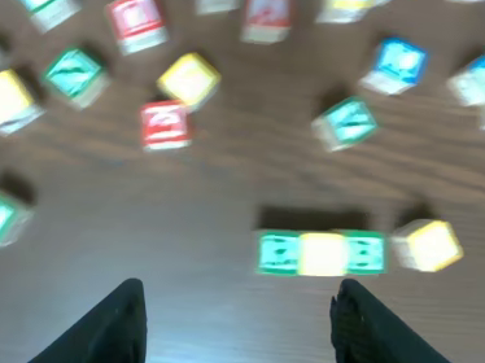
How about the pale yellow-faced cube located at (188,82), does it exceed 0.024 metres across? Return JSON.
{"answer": true}
